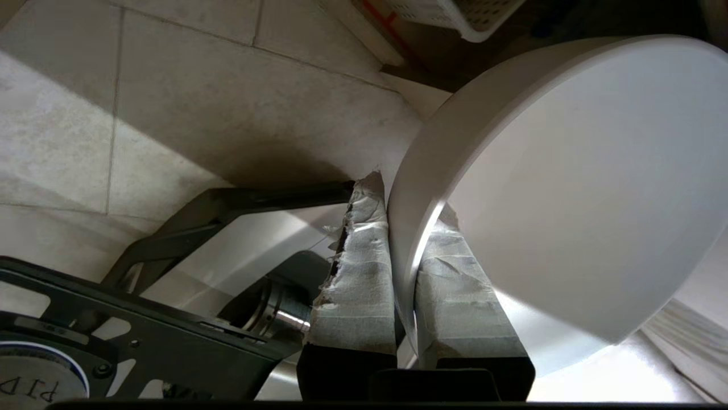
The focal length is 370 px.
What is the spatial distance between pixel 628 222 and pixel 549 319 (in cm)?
4.8

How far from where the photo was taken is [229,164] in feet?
2.190

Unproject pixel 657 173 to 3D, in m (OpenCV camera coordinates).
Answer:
(0.102, -0.012, 0.128)

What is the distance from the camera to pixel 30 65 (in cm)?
51.7

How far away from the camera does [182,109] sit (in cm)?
60.5

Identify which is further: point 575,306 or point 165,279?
point 165,279

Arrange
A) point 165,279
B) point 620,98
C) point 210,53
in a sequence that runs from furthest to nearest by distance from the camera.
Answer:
point 210,53 → point 165,279 → point 620,98

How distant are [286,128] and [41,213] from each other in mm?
417

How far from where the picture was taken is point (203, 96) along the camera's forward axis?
1.996ft

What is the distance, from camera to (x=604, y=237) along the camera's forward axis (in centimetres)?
14.4

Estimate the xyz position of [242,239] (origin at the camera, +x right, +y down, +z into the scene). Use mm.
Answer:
(-156, 38, 478)

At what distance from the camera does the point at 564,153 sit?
132 millimetres

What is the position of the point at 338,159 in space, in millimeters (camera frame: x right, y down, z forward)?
(-50, -99, 737)

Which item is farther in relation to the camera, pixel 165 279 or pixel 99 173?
pixel 99 173

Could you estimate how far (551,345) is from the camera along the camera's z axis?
149 millimetres

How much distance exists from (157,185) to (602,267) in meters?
0.671

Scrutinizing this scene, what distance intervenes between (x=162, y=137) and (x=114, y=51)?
0.137 meters

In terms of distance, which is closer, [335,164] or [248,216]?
[248,216]

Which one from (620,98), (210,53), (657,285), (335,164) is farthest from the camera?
(335,164)

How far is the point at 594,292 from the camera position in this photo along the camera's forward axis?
0.148 meters

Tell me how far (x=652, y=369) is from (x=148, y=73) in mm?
1884

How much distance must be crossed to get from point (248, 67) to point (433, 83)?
1.048 ft

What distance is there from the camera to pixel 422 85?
1.636 feet
